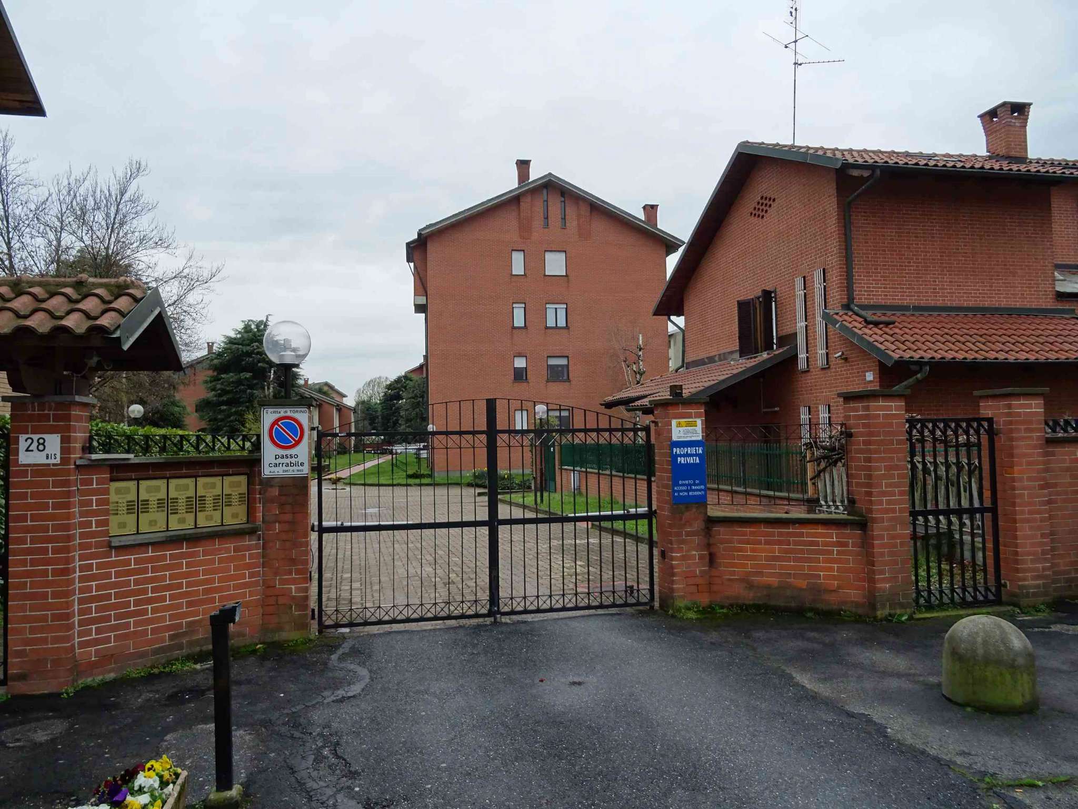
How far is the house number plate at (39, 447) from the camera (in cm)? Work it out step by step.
Endpoints: (18, 448), (61, 448)
True size ≈ 32.7 cm
Size in the image = 61 − 18 = 43 px
Focal length ≈ 690 px
Distance = focal length × true size ÷ size in the image = 690 × 32.7 ÷ 43 = 524.7 cm
